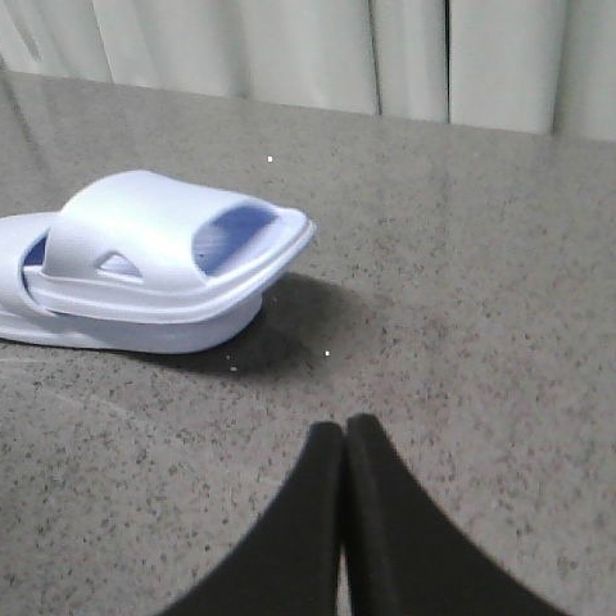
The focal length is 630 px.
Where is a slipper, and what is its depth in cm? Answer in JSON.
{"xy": [154, 263], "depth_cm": 29.9}
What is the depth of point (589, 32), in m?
0.502
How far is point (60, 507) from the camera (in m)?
0.287
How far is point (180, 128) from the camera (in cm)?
64.0
